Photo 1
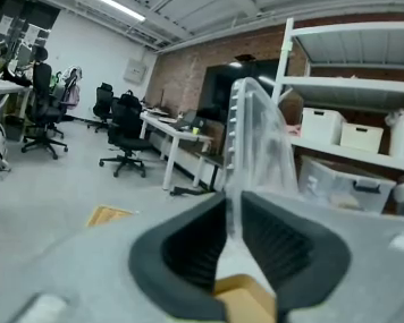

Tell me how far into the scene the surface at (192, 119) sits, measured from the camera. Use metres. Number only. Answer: 2.33
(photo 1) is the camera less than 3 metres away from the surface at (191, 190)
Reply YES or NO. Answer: YES
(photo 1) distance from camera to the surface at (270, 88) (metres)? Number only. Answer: 1.28
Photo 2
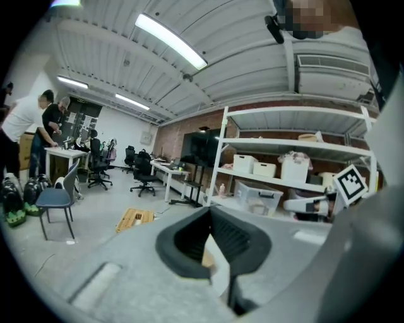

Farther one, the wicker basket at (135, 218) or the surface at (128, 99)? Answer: surface at (128, 99)
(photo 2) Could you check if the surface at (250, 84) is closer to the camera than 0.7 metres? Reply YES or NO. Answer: NO
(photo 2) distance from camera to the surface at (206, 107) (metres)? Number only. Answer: 2.45
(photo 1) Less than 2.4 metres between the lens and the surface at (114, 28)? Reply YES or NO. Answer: NO
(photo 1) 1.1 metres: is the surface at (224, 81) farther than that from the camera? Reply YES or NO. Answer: YES
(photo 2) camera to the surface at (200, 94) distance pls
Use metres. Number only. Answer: 2.13
